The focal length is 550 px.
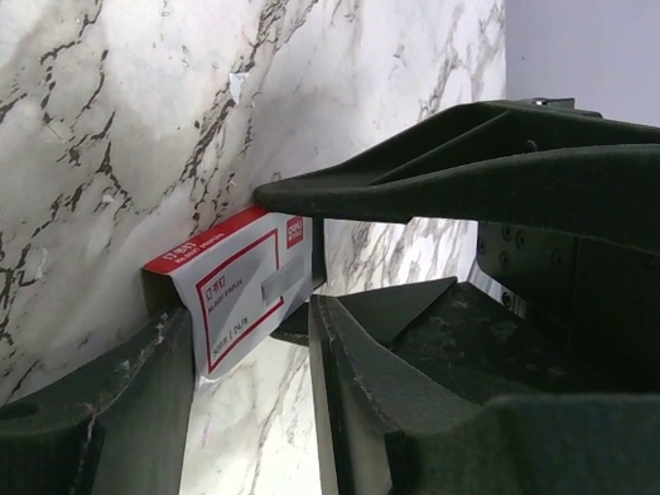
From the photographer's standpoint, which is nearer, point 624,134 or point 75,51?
point 75,51

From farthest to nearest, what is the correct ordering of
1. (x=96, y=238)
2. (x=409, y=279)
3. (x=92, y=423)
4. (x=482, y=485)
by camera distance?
1. (x=409, y=279)
2. (x=96, y=238)
3. (x=92, y=423)
4. (x=482, y=485)

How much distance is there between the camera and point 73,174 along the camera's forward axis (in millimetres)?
111

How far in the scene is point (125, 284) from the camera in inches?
5.07

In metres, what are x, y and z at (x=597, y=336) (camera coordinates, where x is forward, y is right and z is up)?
(0.150, 0.070, -0.023)

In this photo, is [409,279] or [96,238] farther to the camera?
[409,279]

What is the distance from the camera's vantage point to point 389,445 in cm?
5.7

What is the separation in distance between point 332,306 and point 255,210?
0.165ft

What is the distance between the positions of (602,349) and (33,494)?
140 millimetres

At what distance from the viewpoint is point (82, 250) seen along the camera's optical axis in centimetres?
11.6

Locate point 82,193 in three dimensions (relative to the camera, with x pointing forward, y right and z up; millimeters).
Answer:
(114, -54, 12)

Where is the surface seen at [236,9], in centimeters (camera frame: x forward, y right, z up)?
(15.2, -2.7, 6.8)

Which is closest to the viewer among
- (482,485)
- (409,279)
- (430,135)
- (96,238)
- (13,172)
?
(482,485)

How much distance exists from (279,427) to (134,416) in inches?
5.70

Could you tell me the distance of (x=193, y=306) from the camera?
0.454 feet

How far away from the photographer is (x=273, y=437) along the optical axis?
21.0cm

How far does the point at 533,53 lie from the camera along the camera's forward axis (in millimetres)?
539

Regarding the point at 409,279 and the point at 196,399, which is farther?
the point at 409,279

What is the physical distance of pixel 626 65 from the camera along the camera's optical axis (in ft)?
1.702

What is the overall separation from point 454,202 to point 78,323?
0.094 metres

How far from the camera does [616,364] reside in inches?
5.71

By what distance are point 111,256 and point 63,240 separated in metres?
0.014

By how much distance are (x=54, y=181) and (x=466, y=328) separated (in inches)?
4.83
